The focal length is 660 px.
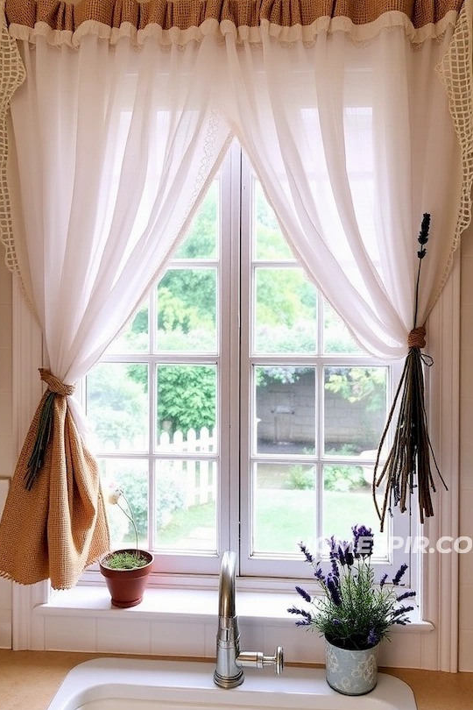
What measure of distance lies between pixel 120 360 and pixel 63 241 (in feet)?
1.16

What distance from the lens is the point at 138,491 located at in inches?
70.4

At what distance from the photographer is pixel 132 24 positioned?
1.53 m

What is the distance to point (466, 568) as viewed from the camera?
1.57 meters

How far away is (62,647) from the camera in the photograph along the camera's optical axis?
1687 millimetres

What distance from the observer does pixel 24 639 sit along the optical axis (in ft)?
5.56

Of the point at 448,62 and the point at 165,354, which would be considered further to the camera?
the point at 165,354

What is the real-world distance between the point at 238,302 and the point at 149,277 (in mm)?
257

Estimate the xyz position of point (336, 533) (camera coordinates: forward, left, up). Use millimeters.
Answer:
(1724, -263, -467)

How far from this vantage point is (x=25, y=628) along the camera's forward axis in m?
1.69

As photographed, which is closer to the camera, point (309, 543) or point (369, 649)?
point (369, 649)

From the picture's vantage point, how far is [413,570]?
65.2 inches

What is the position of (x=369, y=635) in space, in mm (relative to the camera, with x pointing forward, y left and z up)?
(1470, -296, -625)

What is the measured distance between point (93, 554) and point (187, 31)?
4.18ft

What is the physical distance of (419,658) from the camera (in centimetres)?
159

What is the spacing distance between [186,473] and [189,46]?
1064 millimetres

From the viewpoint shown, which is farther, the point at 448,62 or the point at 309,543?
the point at 309,543

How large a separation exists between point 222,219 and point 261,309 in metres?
0.26

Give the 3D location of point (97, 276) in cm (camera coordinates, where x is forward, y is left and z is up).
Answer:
(156, 33, 19)

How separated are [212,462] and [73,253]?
65 cm

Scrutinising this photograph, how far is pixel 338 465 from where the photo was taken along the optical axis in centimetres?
171
